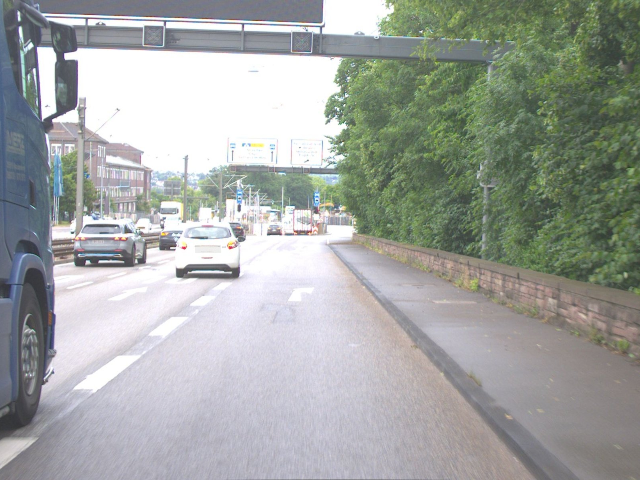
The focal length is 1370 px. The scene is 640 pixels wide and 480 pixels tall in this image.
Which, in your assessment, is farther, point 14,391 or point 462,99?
point 462,99

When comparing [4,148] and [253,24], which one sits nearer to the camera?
[4,148]

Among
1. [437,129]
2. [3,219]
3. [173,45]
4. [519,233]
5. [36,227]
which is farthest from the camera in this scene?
[437,129]

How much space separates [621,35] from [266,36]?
36.4 feet

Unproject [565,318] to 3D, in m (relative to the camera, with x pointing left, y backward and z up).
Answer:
(-3.32, -18.51, -1.05)

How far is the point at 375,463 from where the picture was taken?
8861mm

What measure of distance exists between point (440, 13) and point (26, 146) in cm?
951

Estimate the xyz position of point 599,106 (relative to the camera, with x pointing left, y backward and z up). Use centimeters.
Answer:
(-404, -1982, 192)

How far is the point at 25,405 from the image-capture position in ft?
31.8

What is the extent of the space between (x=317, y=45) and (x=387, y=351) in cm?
1615

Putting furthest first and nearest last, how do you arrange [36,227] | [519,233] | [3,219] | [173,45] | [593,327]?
[173,45] > [519,233] > [593,327] > [36,227] > [3,219]

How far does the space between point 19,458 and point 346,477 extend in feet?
7.09

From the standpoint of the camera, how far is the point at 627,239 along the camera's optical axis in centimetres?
1754

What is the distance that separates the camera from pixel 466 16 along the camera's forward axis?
1973 cm

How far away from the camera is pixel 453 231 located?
131 ft

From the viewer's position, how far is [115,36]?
3152 cm

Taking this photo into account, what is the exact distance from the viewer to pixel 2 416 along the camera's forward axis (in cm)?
900

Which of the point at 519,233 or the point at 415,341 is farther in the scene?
the point at 519,233

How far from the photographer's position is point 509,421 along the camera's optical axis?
1031 cm

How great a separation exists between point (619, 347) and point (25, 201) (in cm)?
773

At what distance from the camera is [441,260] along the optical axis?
37.4m

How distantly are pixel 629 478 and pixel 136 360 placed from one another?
7.91 meters

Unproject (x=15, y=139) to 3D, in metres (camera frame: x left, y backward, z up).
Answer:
(2.10, -9.46, 0.69)
